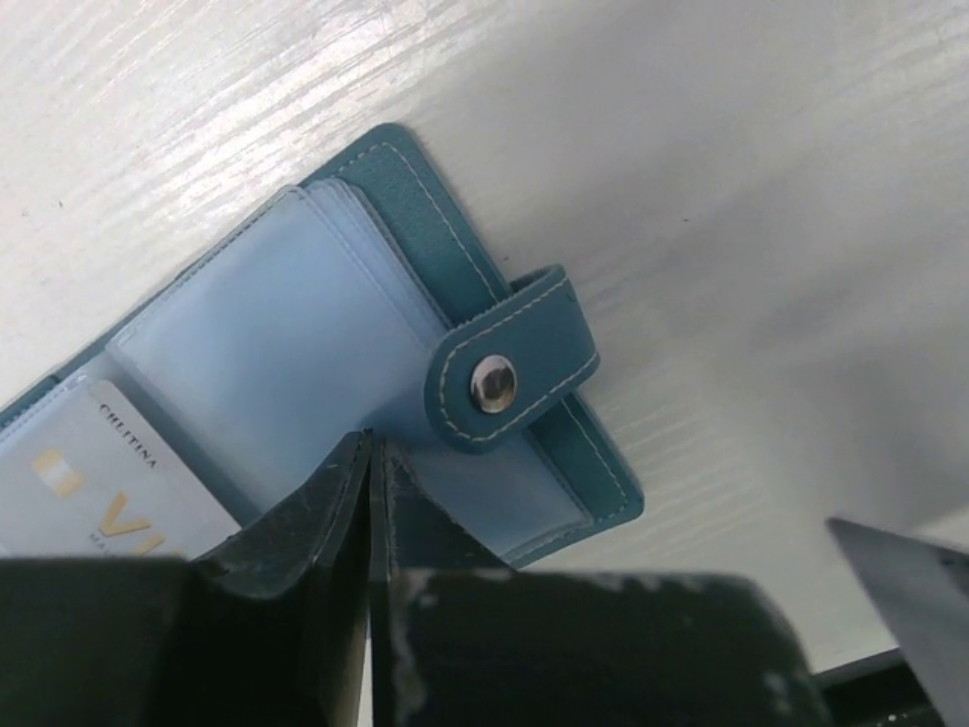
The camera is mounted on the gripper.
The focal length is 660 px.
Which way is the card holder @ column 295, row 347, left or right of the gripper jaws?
left

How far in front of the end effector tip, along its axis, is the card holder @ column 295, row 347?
0.4 inches

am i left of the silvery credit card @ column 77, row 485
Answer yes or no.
no

